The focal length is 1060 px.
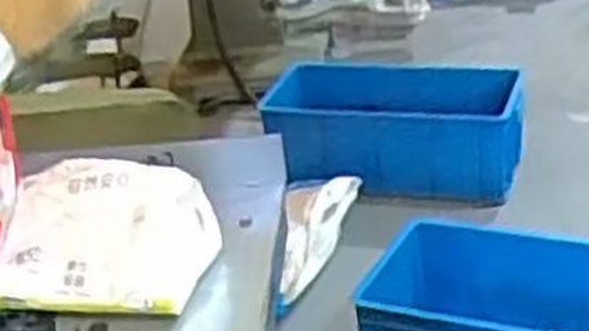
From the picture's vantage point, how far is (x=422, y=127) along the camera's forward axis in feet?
8.139

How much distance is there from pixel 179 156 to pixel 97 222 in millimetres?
143

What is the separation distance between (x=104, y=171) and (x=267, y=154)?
0.531 ft

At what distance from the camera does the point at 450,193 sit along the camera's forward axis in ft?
8.016

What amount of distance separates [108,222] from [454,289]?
120.8 centimetres

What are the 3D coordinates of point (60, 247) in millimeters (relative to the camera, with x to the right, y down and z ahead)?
(-136, 48, 616)

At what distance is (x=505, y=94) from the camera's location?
2.573m

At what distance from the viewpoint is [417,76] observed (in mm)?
2648

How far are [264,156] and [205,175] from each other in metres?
0.045

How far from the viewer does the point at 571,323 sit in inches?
70.11

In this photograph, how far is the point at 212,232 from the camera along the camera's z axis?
656 millimetres

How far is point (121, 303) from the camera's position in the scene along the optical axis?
60.6 cm

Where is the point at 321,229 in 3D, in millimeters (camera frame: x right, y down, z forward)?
(58, 137, 2259)

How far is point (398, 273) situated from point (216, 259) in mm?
1093

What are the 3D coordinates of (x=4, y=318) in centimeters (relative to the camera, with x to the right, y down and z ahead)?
(-17.1, 9.1, 62.5)

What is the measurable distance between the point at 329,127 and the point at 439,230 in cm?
69.3

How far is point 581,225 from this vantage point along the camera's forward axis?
2530 mm

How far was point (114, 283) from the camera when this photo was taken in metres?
0.603
